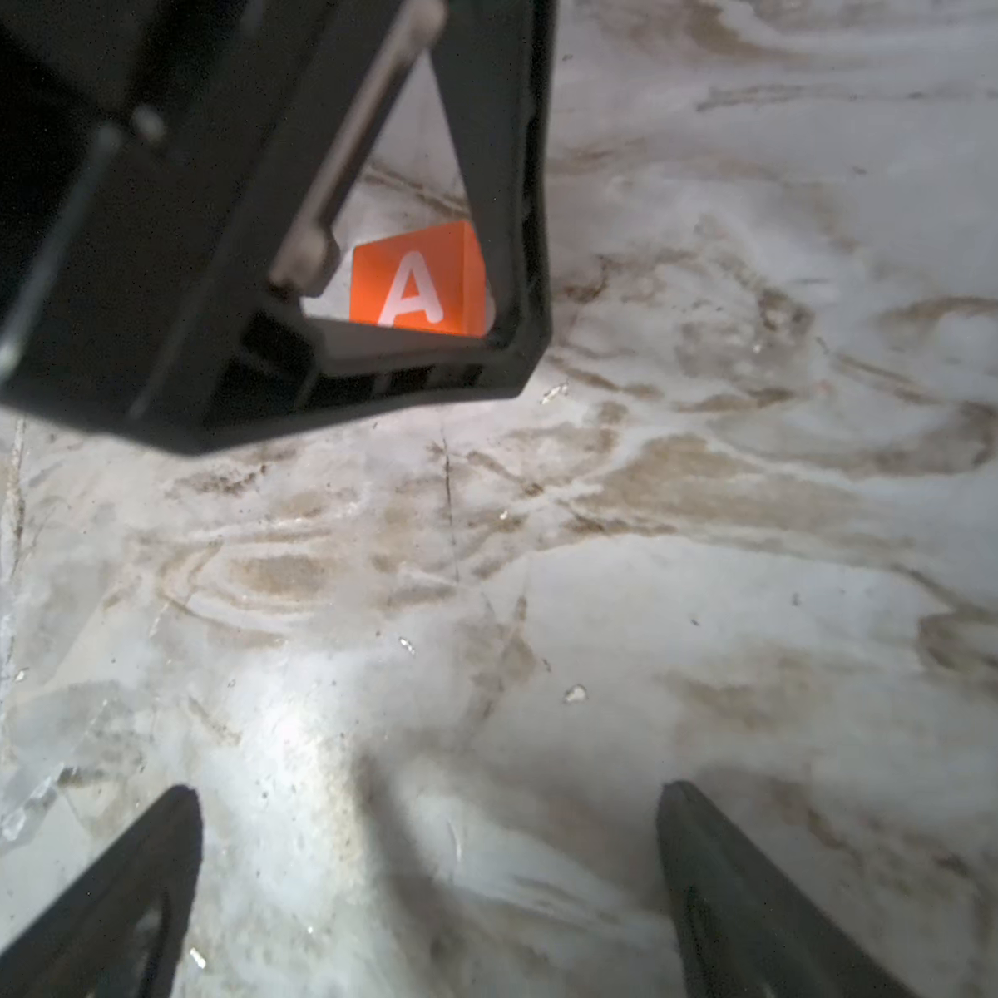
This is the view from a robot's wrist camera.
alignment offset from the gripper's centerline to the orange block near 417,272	left by 4 millimeters, up by 73 millimeters
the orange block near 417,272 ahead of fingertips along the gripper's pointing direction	72 millimeters
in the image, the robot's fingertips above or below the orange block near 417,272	below
